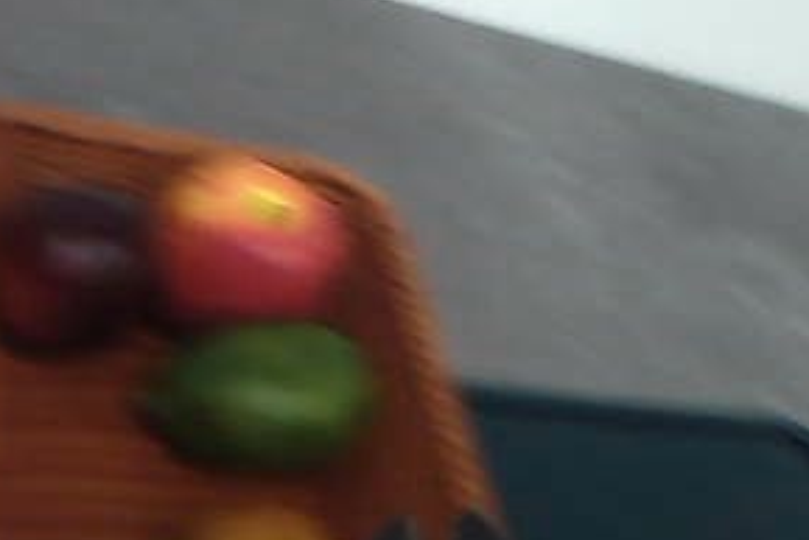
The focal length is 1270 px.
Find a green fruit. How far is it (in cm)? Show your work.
Location: (264, 393)
Opposite edges: (146, 397), (373, 397)
Size in pixels = 373 - 146 = 227 px
True size ≈ 8.1 cm
Depth = focal length * true size / size in pixels = 1270 * 8.1 / 227 = 45.3 cm
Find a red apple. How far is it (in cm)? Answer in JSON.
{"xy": [253, 239], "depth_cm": 47.4}
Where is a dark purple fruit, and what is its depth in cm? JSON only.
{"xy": [60, 261], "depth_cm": 44.6}
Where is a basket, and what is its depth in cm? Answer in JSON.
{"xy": [1, 502], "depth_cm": 42.0}
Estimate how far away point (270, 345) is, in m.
0.455
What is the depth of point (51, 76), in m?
0.627
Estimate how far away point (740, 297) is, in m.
0.753
